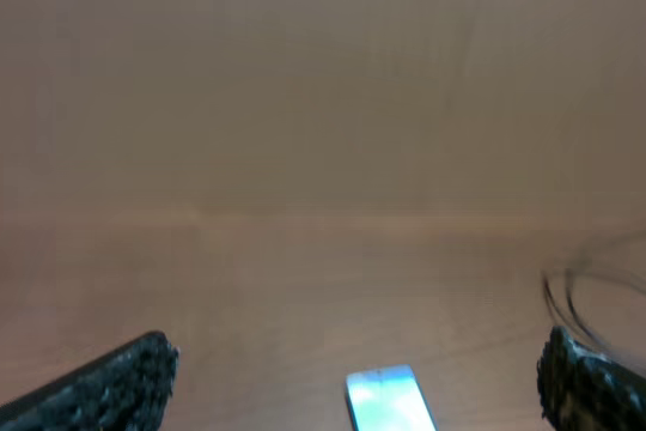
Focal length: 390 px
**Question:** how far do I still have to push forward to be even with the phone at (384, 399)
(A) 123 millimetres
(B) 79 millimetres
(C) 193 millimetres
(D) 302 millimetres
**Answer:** C

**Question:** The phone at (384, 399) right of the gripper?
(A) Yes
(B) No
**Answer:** A

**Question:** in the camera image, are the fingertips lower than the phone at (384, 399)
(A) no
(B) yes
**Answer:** A

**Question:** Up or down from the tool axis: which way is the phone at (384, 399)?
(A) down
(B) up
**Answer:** A

